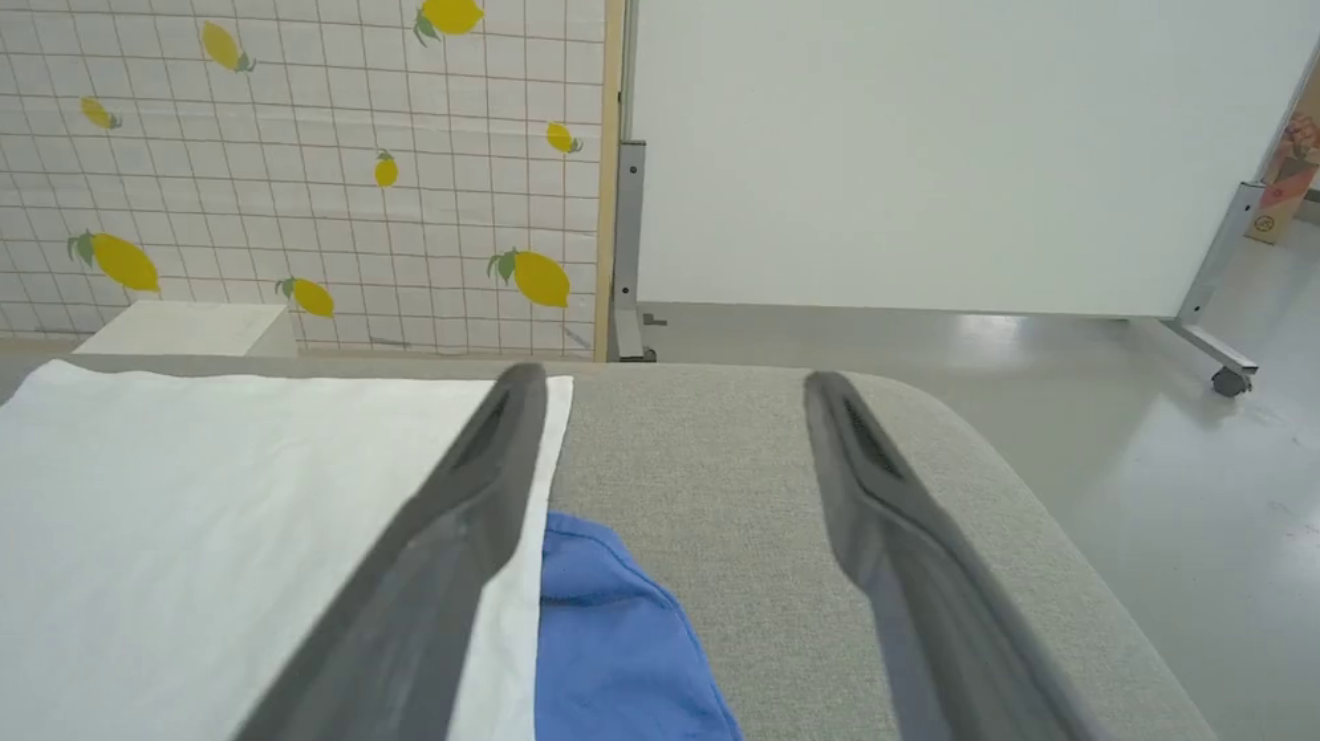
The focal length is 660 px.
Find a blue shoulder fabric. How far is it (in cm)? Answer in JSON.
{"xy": [636, 729], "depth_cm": 25.0}
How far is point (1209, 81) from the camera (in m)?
1.070
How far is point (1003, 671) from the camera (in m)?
0.060
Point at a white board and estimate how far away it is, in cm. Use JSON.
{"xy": [973, 51], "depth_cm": 101.6}
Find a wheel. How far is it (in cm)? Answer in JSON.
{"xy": [1231, 382], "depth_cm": 122.6}
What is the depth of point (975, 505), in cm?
41.0
